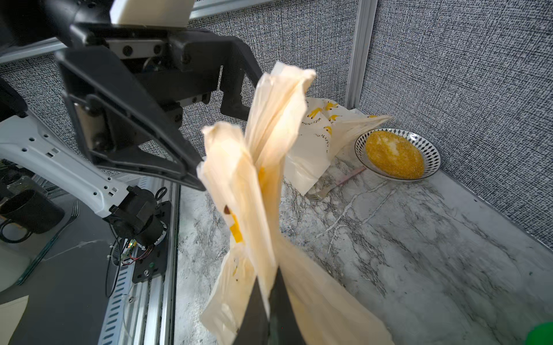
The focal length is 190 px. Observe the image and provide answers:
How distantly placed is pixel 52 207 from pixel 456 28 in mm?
1158

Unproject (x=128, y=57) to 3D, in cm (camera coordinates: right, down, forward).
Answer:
(-8.7, -6.4, 12.0)

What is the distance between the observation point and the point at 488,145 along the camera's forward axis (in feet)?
1.457

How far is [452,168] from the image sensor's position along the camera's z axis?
53.0cm

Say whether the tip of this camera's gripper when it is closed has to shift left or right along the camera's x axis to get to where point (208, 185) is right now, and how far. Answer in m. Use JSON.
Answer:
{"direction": "left", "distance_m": 0.027}

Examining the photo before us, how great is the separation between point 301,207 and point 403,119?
0.459 metres

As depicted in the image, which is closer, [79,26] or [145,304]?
[79,26]

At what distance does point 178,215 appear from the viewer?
552mm

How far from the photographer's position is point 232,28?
22.49 inches

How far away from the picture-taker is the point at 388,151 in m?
0.509

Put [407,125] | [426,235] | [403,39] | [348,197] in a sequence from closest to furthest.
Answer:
[426,235] < [348,197] < [403,39] < [407,125]

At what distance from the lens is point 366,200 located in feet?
1.632

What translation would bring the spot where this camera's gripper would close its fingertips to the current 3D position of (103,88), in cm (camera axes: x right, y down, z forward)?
(-8.3, -8.7, 0.1)

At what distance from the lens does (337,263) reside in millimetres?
403

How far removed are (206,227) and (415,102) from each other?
0.702 m

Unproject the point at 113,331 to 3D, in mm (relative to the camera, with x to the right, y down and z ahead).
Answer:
(-301, 296, 373)

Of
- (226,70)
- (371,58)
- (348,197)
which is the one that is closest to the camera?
(226,70)

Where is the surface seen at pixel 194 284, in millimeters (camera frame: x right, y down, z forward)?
(-161, 234, 414)

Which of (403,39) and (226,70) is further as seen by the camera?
(403,39)

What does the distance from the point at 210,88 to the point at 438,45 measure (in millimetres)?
620

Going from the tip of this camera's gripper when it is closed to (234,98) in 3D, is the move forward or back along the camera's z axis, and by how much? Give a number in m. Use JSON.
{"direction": "forward", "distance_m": 0.083}

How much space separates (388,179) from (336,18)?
516 millimetres

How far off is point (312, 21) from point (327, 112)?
0.276 metres

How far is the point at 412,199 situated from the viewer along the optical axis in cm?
47.9

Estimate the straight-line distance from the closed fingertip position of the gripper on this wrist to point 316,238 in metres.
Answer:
0.381

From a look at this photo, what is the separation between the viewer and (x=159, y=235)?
1.583 feet

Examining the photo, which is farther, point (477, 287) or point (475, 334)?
point (477, 287)
